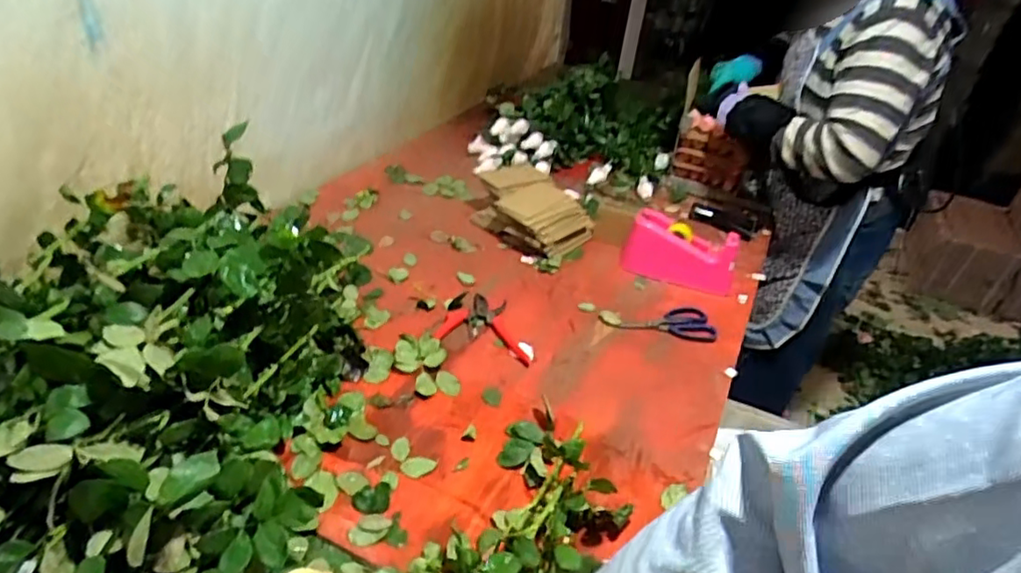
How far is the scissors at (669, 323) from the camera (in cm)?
102.7
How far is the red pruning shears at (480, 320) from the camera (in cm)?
96.8
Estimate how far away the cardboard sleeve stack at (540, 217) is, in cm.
122.7
